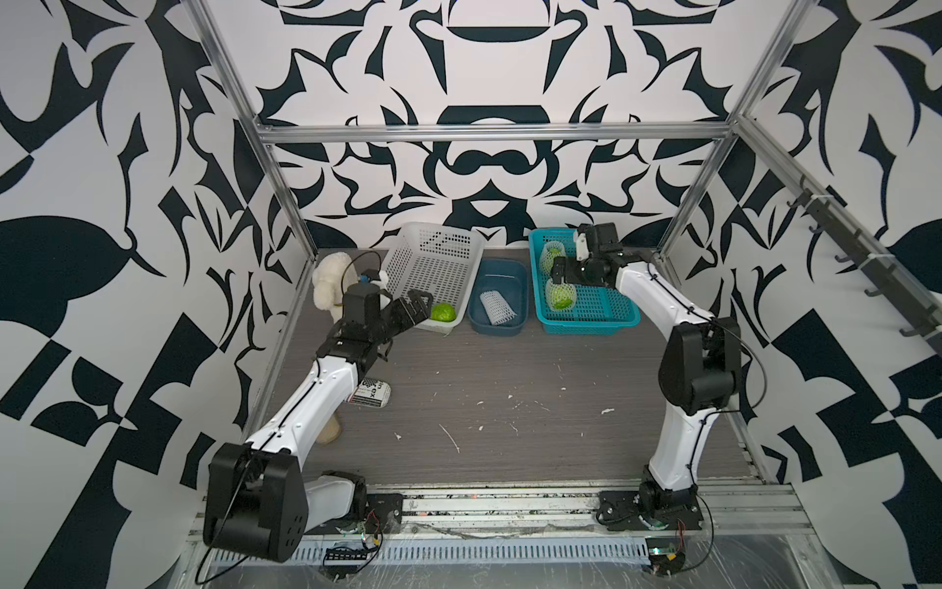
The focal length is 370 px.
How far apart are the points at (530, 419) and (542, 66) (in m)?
0.814
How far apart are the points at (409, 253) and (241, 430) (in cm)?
64.1
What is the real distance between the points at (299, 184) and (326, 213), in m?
0.111
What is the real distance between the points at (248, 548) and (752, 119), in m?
1.239
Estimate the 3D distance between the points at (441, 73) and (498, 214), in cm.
43.8
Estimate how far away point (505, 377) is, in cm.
95.6
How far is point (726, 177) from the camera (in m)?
1.009
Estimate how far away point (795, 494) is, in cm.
78.2
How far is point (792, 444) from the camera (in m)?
0.790
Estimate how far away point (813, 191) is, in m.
0.706
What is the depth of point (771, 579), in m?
0.690
